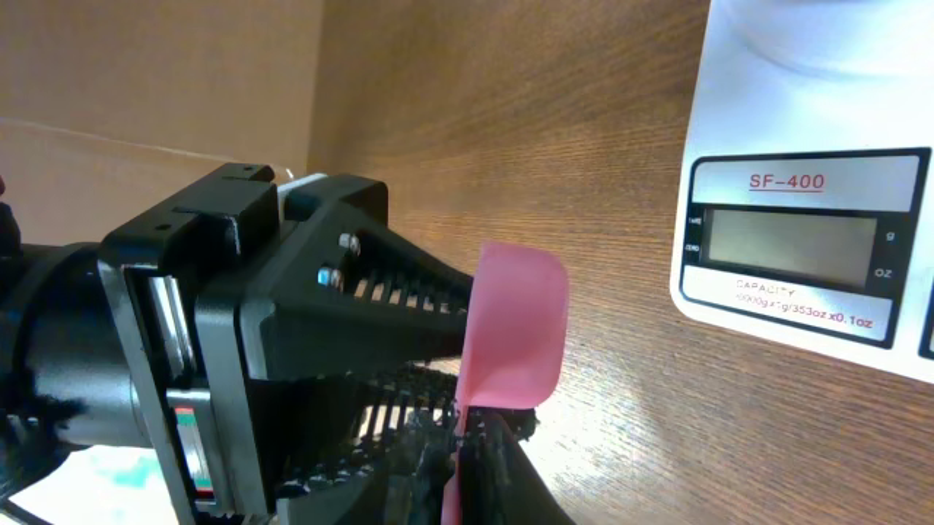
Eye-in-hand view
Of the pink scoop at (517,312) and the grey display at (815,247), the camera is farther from the grey display.
